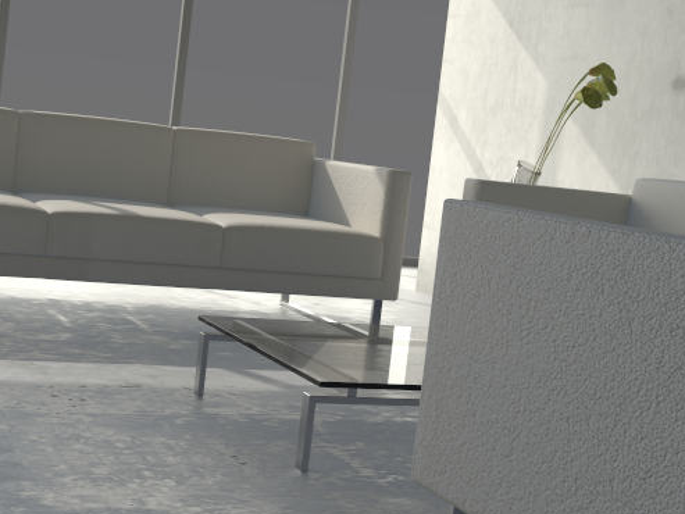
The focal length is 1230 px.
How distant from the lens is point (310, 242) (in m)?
4.02

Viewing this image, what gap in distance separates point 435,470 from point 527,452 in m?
0.23

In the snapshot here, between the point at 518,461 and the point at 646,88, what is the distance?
317cm

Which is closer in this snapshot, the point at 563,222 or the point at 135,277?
the point at 563,222

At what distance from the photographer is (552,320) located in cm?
164

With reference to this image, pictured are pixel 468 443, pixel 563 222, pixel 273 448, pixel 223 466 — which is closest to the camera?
pixel 563 222

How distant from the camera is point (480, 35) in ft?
18.4

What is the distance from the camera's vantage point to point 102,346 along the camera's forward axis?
353 centimetres

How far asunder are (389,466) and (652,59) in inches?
97.9

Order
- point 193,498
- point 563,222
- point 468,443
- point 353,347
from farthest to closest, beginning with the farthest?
point 353,347
point 193,498
point 468,443
point 563,222

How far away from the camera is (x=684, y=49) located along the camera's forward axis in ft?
14.6

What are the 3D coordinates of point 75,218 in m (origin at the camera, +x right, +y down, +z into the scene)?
(-0.81, -0.11, 3.67)

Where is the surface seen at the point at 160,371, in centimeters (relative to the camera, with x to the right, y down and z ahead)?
(-49, 31, 329)

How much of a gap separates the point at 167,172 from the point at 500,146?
1.66 m

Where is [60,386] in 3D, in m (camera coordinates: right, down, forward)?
(-0.68, 0.32, 2.94)

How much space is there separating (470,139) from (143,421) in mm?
3219

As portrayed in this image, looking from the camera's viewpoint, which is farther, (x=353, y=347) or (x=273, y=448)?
(x=353, y=347)

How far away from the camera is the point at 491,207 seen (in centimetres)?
179

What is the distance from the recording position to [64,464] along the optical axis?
2307 millimetres

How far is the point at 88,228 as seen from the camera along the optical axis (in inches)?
145

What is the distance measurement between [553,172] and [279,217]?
1359 millimetres

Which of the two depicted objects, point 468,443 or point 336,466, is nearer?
point 468,443

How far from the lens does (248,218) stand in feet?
13.3
